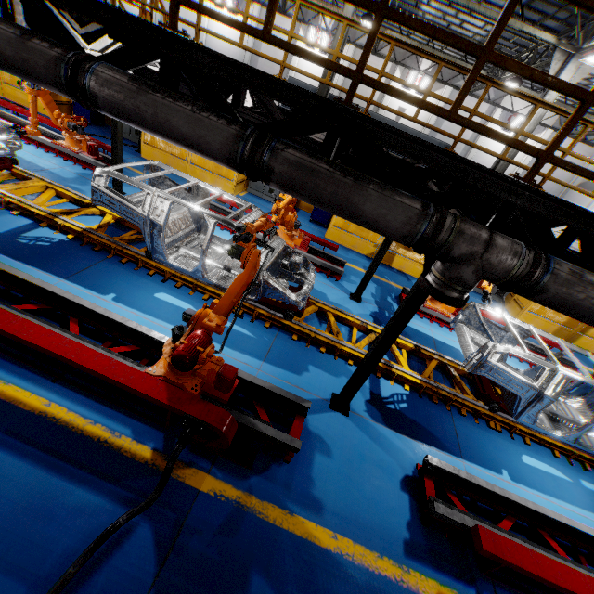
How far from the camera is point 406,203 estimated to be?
2.95 m

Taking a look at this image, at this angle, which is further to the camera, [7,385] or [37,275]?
[37,275]

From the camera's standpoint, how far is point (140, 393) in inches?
147

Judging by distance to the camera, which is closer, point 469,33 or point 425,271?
point 425,271

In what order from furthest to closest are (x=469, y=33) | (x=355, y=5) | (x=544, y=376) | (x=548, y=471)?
1. (x=469, y=33)
2. (x=548, y=471)
3. (x=544, y=376)
4. (x=355, y=5)

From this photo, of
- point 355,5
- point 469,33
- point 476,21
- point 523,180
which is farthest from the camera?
point 469,33

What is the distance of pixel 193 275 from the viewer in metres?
6.03

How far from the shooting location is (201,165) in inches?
451

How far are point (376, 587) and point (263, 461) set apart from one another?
1.89 metres

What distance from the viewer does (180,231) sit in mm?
7000

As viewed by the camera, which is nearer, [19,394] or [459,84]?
[19,394]

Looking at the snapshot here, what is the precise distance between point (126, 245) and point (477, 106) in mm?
7800

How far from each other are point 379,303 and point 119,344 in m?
6.73

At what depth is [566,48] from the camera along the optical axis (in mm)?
9703

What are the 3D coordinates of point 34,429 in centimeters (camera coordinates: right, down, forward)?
(-313, 158, 355)

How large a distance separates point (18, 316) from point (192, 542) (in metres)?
3.61

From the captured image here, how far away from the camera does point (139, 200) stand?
21.7 ft

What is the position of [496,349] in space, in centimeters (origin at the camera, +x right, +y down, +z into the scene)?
(358, 94, 534)

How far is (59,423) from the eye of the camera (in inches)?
145

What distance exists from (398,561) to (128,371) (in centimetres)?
420

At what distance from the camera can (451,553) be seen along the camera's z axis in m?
4.03

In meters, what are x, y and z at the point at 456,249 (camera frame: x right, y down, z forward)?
(1.60, -0.48, 2.98)

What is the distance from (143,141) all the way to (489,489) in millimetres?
14429
